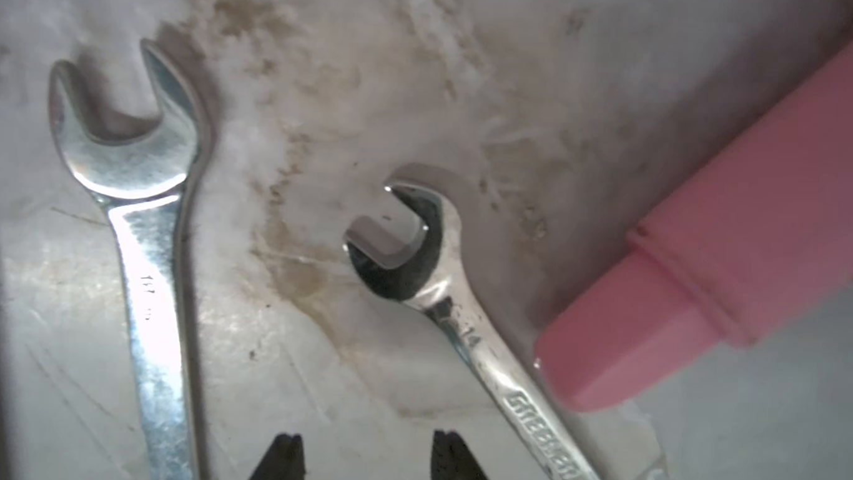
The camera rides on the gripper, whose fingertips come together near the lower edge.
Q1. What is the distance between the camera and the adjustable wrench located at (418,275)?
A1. ~111 mm.

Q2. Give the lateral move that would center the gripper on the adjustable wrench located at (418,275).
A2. 12 mm right.

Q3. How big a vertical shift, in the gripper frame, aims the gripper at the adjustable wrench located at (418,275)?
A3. 25 mm up.

